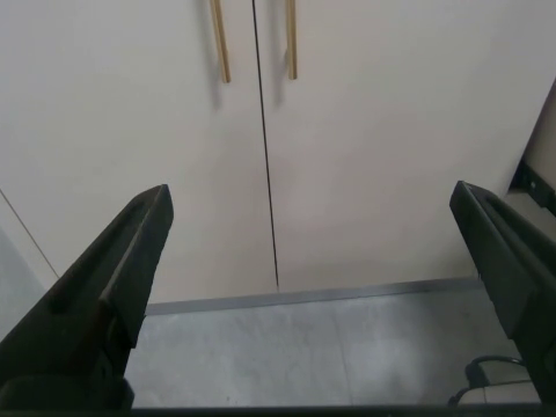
I want to know how far point (543, 196) is from the camera.
[a] 101.9 centimetres [b] 57.3 centimetres
[b] 57.3 centimetres
Estimate, in the real 3D scene, the distance from point (466, 92) to point (328, 242).
[a] 31.1 centimetres [b] 15.9 centimetres
[a] 31.1 centimetres
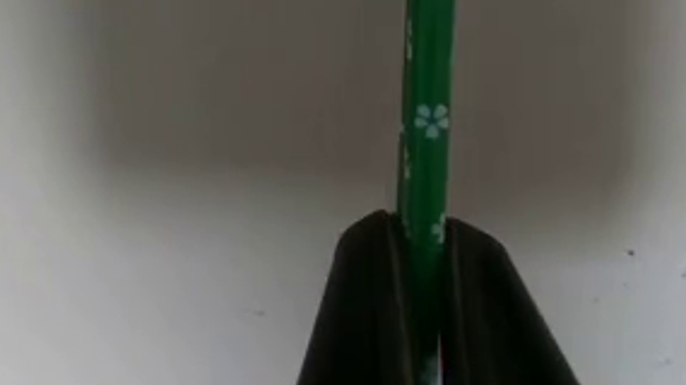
I want to know how far point (225, 140) is from the camera.
[a] 28.5 centimetres [b] 14.8 centimetres [c] 54.6 centimetres [d] 7.7 centimetres
[b] 14.8 centimetres
Estimate, in the real 3D scene, the distance from point (472, 123) to point (179, 378).
[a] 8.1 centimetres [b] 4.0 centimetres [c] 16.5 centimetres [d] 33.6 centimetres
[a] 8.1 centimetres
